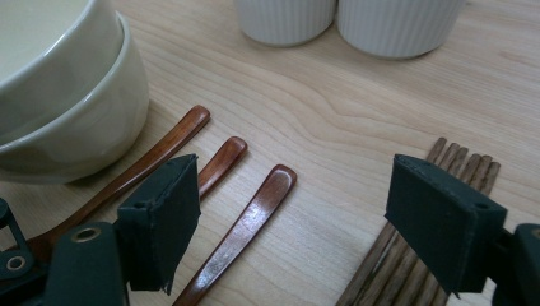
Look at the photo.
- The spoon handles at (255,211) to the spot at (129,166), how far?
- 93mm.
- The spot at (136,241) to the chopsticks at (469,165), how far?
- 166mm.
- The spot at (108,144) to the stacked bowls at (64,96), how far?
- 43mm.
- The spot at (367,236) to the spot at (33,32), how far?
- 235mm.
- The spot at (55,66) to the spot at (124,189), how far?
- 80mm.
